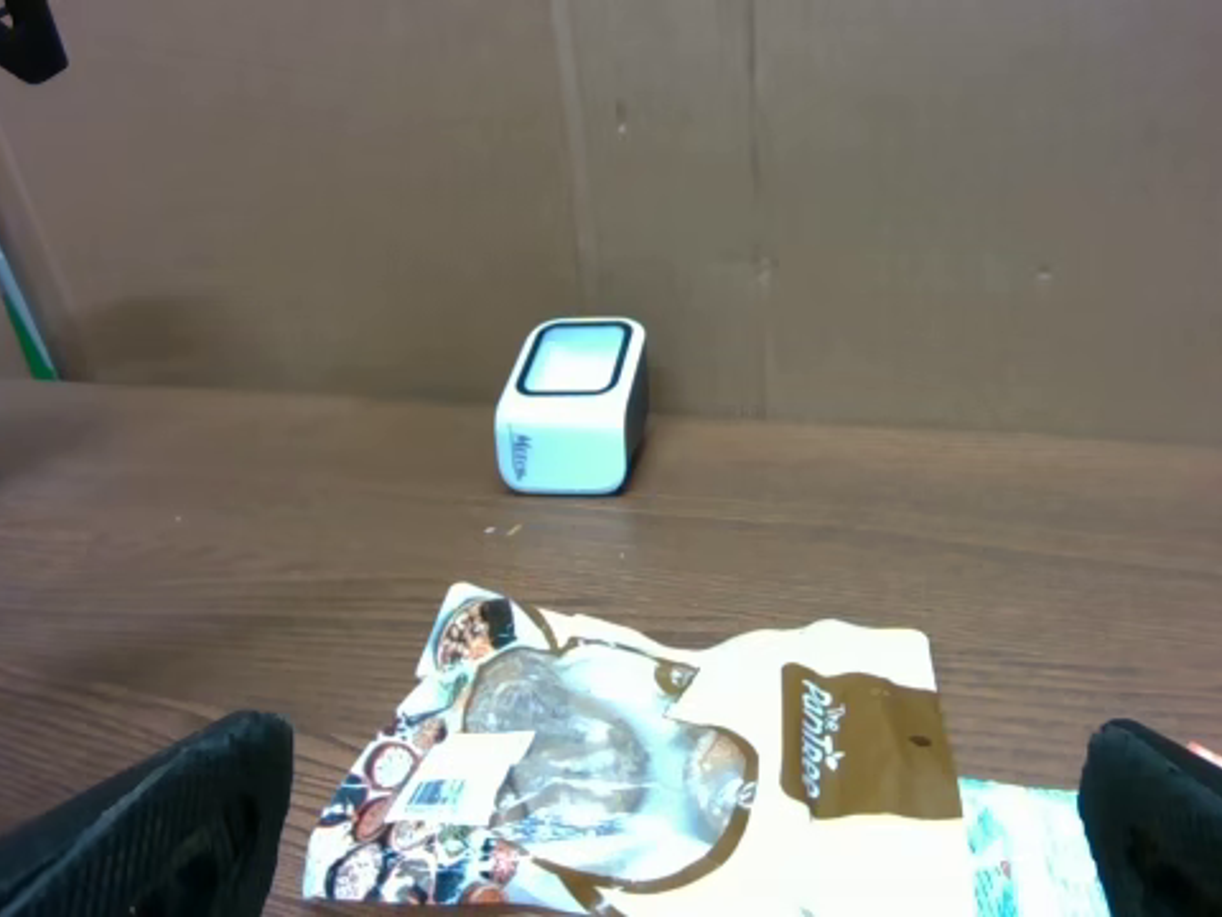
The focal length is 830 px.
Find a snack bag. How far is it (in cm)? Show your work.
Position in the image: (604, 773)
Endpoints: (375, 740), (952, 772)
Size in the image = √((952 − 375)² + (772 − 740)²) = 578 px
Physical size ≈ 22.1 cm
Distance from the camera = focal length × physical size / size in the image = 830 × 22.1 / 578 = 31.7 cm
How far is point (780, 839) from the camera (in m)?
0.272
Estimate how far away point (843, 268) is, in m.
0.592
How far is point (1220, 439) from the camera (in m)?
0.556
